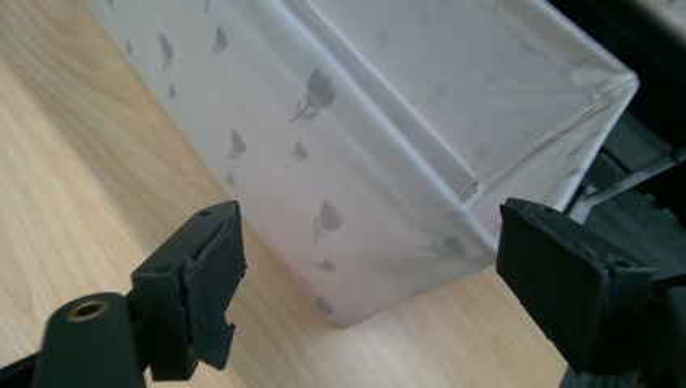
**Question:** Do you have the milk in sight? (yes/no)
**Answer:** No.

**Question:** Give a pixel on the box, and its distance along the optical axis in meters. Answer "NOT_FOUND" if you can't see it.
**Answer:** (x=340, y=146), 0.18 metres

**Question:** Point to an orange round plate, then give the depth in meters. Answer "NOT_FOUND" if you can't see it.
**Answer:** NOT_FOUND

